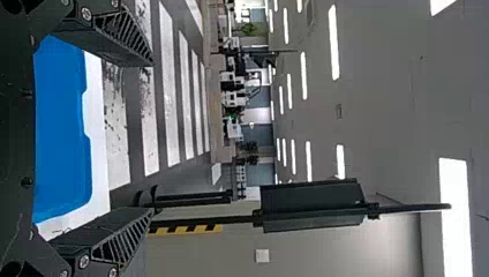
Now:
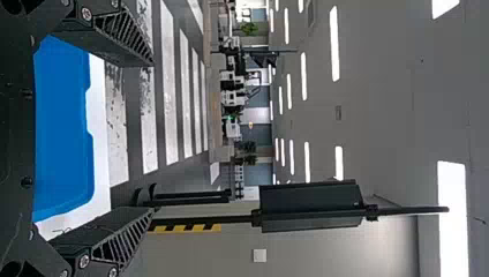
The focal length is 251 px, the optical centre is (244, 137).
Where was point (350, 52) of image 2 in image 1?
[349, 50]
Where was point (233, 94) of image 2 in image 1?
[233, 94]
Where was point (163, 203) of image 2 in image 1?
[165, 205]
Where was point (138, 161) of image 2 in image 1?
[140, 163]
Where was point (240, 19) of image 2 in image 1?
[239, 19]
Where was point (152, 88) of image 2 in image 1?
[152, 90]
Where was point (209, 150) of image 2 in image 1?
[210, 151]
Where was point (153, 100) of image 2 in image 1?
[154, 103]
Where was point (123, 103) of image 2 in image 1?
[124, 105]
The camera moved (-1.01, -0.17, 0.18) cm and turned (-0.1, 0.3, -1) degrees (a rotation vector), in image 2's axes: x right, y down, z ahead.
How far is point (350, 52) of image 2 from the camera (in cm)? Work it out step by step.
In image 1: (349, 50)
Lens distortion: small
With the camera's turn undone = (349, 50) rotated by (0.1, -0.3, 1) degrees = (349, 52)
Shift in x = 349 - 350 = -1 px, too small to triangulate
Depth ≈ 383.9 cm
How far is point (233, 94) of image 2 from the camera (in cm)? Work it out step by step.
In image 1: (233, 94)
Lens distortion: small
With the camera's turn undone = (233, 94) rotated by (0.1, -0.3, 1) degrees = (232, 93)
Shift in x = 232 - 233 = -1 px, too small to triangulate
Depth ≈ 950.8 cm
